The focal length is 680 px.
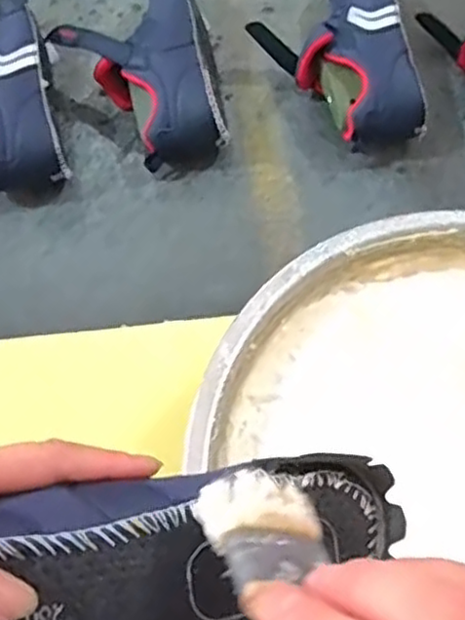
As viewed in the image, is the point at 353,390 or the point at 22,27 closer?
the point at 353,390

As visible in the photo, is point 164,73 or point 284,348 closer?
point 284,348

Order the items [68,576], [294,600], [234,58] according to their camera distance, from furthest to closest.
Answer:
[234,58] > [68,576] > [294,600]

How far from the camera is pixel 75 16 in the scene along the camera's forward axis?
2.438ft

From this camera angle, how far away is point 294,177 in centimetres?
63.9

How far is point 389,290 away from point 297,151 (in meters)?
0.236

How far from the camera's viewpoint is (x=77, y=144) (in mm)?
667

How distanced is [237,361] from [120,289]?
0.707 ft

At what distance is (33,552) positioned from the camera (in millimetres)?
259

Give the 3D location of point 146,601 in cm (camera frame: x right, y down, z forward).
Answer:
(-3.3, 11.2, 26.9)

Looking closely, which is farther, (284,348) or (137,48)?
(137,48)

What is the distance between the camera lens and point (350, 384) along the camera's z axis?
463mm

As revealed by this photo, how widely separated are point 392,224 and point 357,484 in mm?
196

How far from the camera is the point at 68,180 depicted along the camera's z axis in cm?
63.9

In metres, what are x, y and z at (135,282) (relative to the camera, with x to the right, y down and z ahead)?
(-0.084, -0.024, 0.600)

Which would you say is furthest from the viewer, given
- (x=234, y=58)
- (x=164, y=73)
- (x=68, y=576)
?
(x=234, y=58)

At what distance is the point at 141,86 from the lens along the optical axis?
0.625 metres

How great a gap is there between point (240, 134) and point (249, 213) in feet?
0.329

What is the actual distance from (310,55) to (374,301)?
284 mm

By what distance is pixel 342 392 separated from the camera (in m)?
0.459

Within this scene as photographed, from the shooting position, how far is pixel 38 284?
603mm

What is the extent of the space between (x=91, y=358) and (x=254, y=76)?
1.166ft

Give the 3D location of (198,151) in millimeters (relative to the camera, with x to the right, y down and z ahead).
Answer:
(-31, -144, 619)
